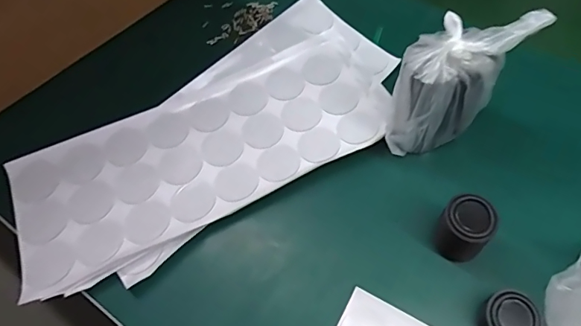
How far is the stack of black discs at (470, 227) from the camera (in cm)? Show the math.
Edge pixels: (465, 193), (465, 261)
Actual size ≈ 5.4 cm
Size in pixels = 261 − 193 = 68 px
Focal length ≈ 440 px
Distance = focal length × actual size / size in pixels = 440 × 5.4 / 68 = 34.9 cm
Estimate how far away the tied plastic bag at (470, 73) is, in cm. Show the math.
Edge pixels: (533, 10), (415, 153)
Actual size ≈ 15.8 cm
Size in pixels = √((533 − 415)² + (153 − 10)²) = 185 px
Distance = focal length × actual size / size in pixels = 440 × 15.8 / 185 = 37.6 cm
